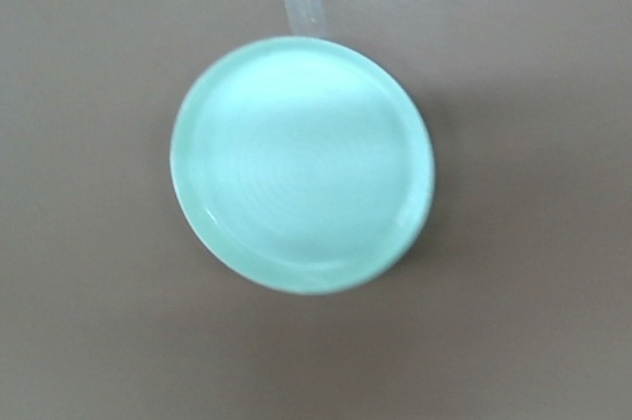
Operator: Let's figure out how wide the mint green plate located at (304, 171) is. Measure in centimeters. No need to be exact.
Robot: About 19 cm
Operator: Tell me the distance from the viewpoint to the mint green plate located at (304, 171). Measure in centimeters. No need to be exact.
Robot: About 40 cm
